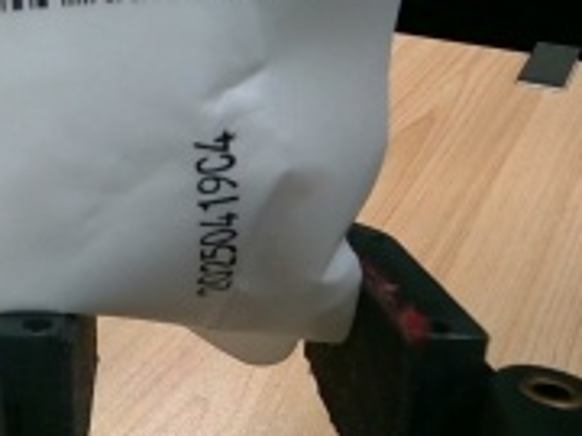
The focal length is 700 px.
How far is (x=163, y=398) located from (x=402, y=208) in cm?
12.8

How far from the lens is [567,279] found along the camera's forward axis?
10.15 inches

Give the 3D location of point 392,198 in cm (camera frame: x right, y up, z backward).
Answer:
(3.8, 0.7, -29.1)

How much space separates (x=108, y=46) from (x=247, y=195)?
0.061 feet

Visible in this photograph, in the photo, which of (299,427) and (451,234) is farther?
(451,234)

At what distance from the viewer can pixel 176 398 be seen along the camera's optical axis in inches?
7.99

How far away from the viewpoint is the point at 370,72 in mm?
68

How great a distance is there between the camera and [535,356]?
228mm

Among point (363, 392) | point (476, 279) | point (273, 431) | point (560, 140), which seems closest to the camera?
point (363, 392)

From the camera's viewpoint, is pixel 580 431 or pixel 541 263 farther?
pixel 541 263

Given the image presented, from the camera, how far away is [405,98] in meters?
0.359

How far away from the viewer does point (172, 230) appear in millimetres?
66

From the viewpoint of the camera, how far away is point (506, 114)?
1.140 feet

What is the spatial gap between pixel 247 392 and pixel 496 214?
0.128 m

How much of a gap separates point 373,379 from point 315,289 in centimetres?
1.3

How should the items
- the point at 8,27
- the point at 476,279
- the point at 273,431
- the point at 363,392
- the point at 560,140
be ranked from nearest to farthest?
the point at 8,27
the point at 363,392
the point at 273,431
the point at 476,279
the point at 560,140

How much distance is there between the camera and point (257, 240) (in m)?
0.070

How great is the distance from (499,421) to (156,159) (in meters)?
0.040

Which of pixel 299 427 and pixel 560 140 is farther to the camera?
pixel 560 140

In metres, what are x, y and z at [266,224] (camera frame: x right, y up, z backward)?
(-0.003, -0.001, -0.069)

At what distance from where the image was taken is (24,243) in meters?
0.064

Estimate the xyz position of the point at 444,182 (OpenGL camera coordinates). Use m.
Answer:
(0.059, 0.014, -0.302)
